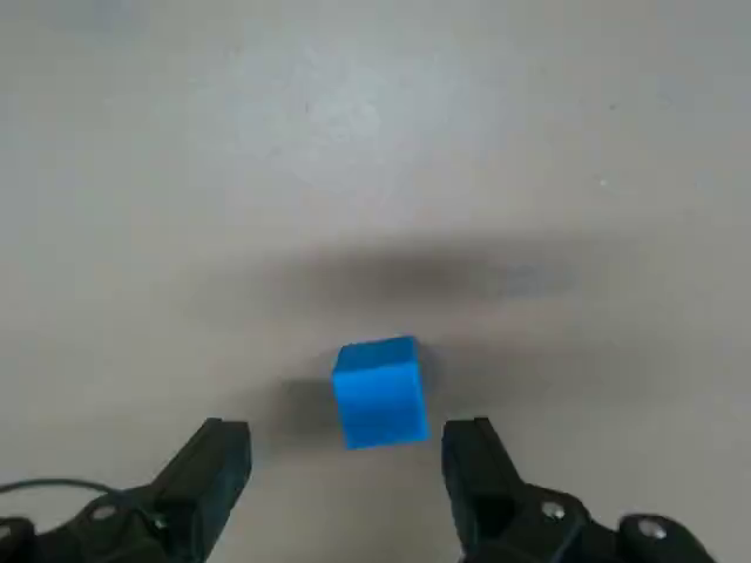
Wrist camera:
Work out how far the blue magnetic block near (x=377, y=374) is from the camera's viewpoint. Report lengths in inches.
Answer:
Approximately 7 in.
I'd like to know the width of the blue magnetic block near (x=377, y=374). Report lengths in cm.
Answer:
Around 3 cm across.
